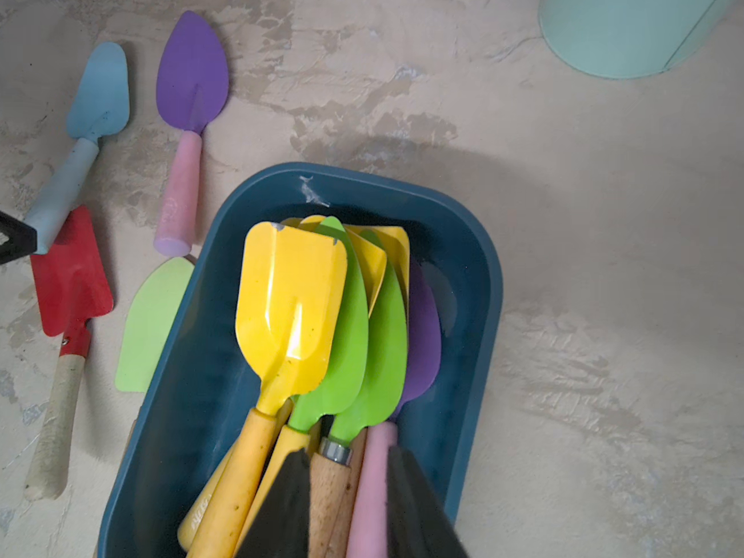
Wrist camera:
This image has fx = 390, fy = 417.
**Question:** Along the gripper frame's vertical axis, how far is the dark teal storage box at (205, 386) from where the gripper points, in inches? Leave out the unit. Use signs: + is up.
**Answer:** -3.6

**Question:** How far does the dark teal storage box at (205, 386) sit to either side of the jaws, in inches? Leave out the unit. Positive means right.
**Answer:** -3.6

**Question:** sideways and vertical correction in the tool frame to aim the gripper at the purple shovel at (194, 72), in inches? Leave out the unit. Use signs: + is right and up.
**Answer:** [-5.5, 2.8]

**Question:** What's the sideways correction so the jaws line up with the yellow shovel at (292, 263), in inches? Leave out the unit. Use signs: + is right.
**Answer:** -1.2

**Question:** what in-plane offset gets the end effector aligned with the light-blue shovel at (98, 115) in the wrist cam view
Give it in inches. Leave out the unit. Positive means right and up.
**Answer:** [-9.2, 1.4]

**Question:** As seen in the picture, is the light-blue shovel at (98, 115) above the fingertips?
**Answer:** yes

